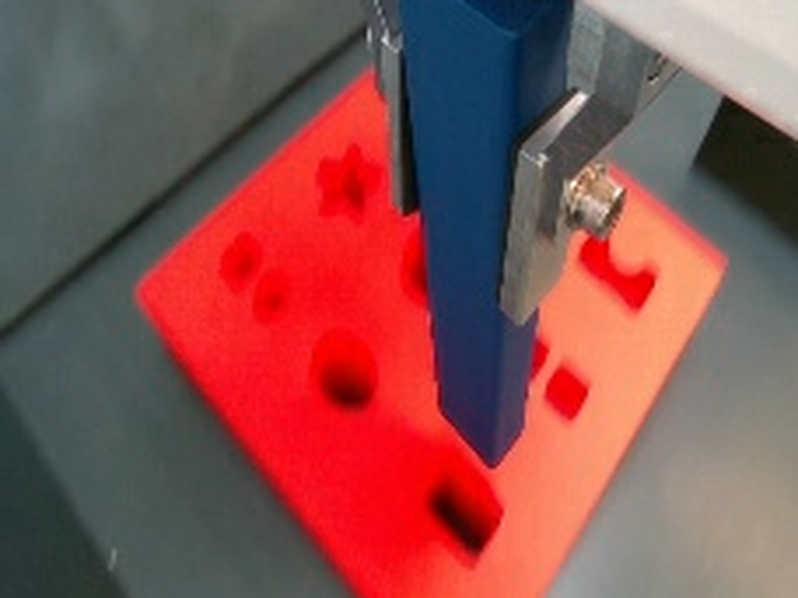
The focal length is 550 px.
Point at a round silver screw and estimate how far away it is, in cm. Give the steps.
Location: (593, 201)
Edge pixels: (570, 188), (621, 210)
Apparent size = sqrt((621 - 570)**2 + (210 - 188)**2) = 56 px
True size ~ 1.1 cm
Depth = focal length * true size / apparent size = 550 * 1.1 / 56 = 10.8 cm
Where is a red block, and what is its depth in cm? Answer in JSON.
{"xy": [295, 305], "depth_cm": 28.5}
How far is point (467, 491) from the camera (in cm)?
26.2
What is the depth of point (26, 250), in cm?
32.4
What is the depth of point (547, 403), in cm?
26.9
